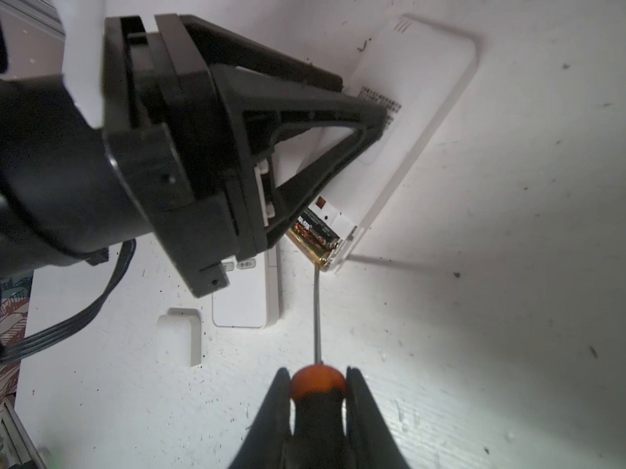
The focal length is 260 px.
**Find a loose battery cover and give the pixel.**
(180,341)

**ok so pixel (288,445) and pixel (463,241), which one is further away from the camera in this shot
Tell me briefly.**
It's pixel (463,241).

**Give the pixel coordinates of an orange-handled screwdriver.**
(317,381)

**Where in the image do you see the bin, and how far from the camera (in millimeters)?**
No bin in view, so I can't say.

